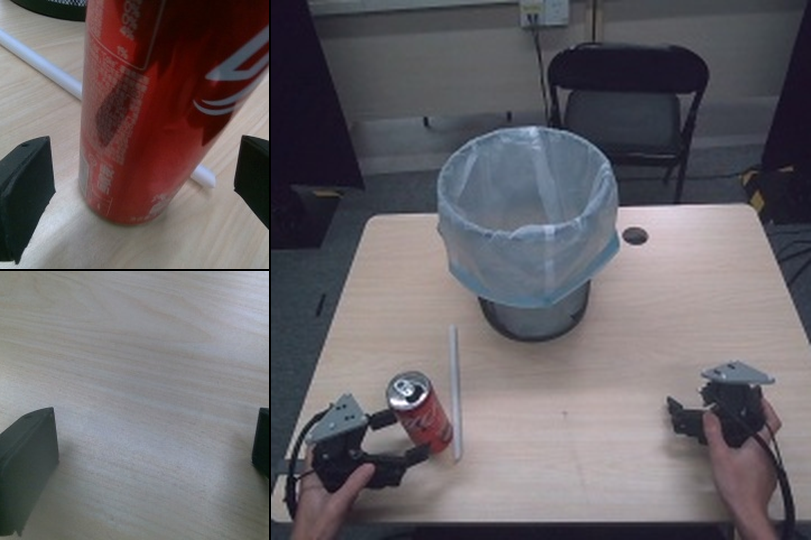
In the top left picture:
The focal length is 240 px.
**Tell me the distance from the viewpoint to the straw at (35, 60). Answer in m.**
From where the picture was taken, the straw at (35, 60) is about 0.199 meters away.

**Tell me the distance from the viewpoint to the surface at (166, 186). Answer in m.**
From where the picture was taken, the surface at (166, 186) is about 0.107 meters away.

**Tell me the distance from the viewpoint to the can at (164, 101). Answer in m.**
From where the picture was taken, the can at (164, 101) is about 0.072 meters away.

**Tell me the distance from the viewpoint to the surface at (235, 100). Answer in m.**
From where the picture was taken, the surface at (235, 100) is about 0.075 meters away.

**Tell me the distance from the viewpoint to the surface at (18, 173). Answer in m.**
From where the picture was taken, the surface at (18, 173) is about 0.068 meters away.

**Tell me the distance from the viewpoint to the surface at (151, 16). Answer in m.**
From where the picture was taken, the surface at (151, 16) is about 0.057 meters away.

